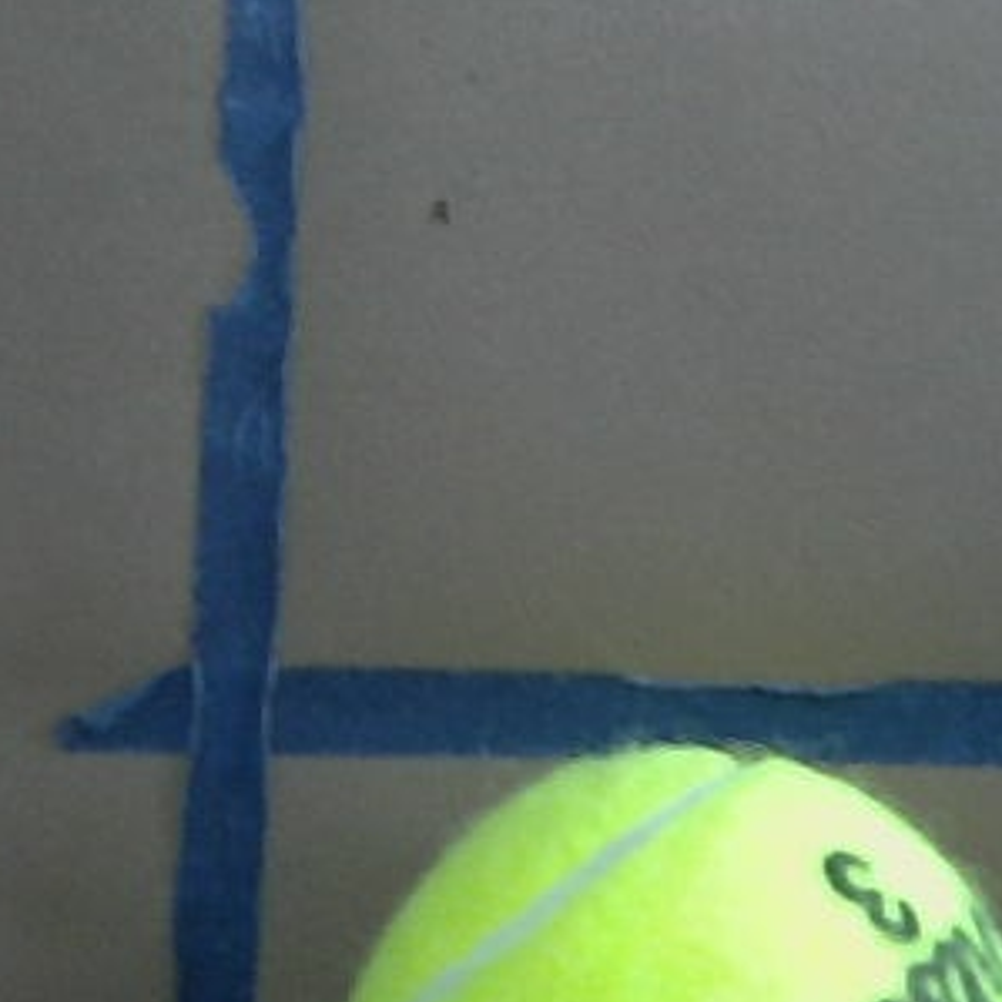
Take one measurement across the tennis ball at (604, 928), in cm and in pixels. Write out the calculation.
Physical size ≈ 5.5 cm
Edge pixels: (387, 928), (996, 928)
Size in pixels = 996 - 387 = 609 px
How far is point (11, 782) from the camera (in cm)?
17.6
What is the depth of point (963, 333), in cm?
18.8
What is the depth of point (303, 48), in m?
0.185
